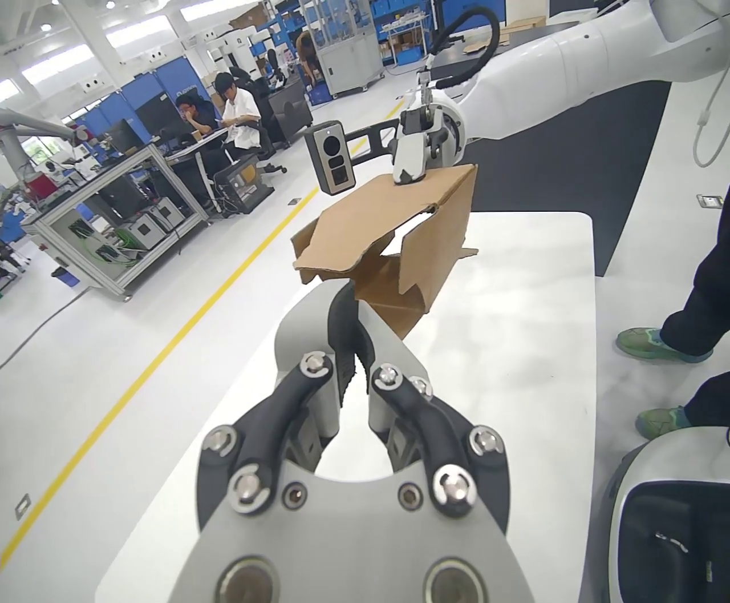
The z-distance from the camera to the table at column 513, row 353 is 42 centimetres.
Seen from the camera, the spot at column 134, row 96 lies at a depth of 427 centimetres.
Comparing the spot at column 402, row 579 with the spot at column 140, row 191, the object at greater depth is the spot at column 140, row 191.
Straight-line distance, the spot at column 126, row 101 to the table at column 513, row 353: 669 centimetres.
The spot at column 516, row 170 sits 102 centimetres from the camera.
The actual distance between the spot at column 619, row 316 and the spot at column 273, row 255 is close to 206 centimetres.
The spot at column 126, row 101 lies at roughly 427 centimetres from the camera.
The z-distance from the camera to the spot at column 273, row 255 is 211 centimetres.
